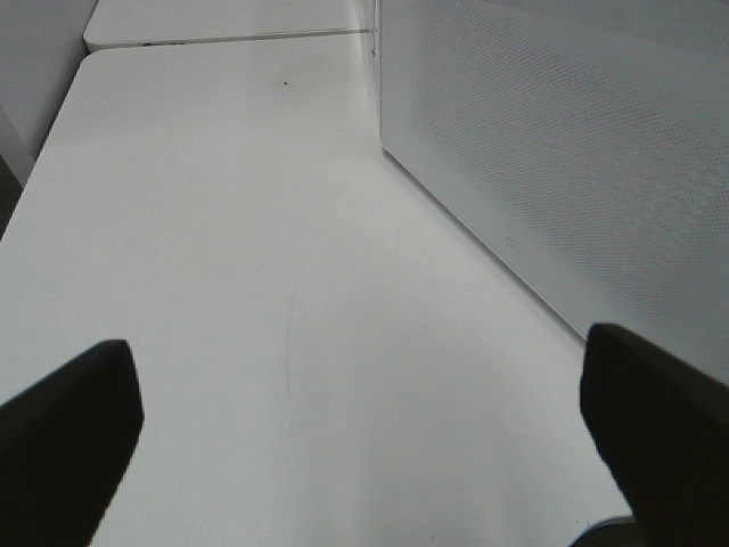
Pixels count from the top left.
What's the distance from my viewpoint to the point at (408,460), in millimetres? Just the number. 356
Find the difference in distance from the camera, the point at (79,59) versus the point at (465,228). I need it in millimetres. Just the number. 231
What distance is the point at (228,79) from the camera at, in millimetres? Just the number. 656
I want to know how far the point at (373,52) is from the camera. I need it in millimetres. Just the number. 670
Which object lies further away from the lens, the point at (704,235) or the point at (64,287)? point at (64,287)
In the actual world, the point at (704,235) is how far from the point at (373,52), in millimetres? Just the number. 476
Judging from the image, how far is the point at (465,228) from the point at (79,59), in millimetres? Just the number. 550
